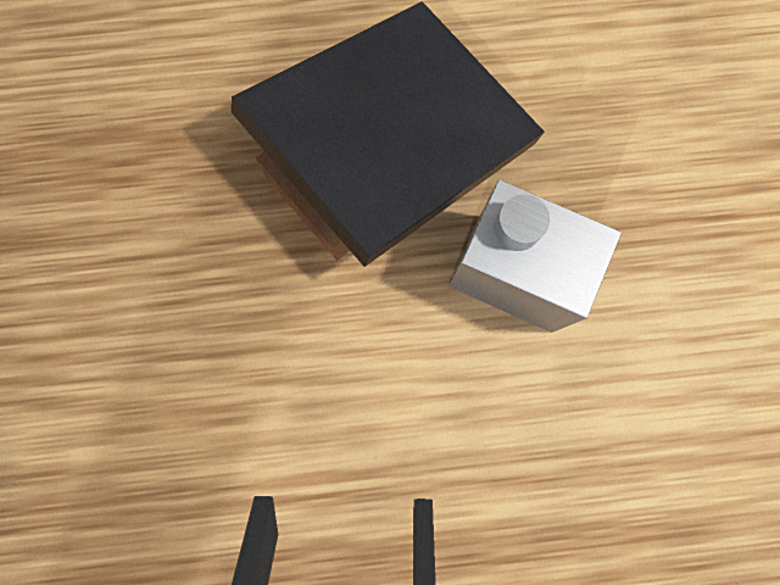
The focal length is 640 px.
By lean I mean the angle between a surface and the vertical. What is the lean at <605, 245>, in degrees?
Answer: about 90 deg
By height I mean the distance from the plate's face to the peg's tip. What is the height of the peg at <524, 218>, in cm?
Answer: about 1.6 cm
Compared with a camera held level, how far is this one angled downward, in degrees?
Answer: about 80 deg
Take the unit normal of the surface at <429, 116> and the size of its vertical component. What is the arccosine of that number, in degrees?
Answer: about 19 deg
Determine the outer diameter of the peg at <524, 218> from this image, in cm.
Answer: about 2.3 cm
